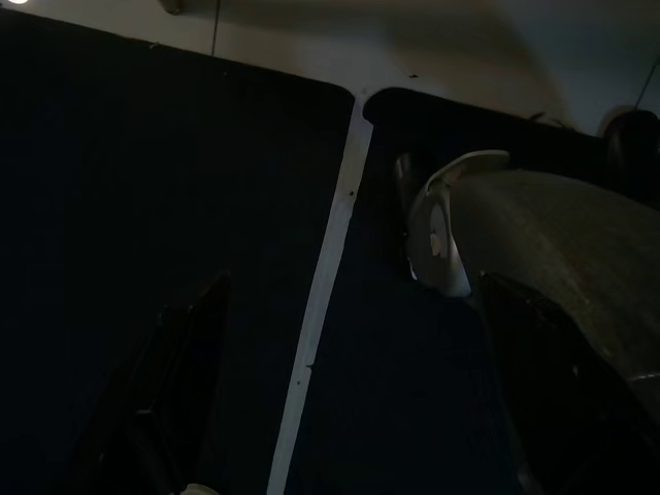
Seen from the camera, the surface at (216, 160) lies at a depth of 22 inches.
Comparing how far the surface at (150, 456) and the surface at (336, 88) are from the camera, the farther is the surface at (336, 88).
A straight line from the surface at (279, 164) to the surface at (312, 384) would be 14 inches long.
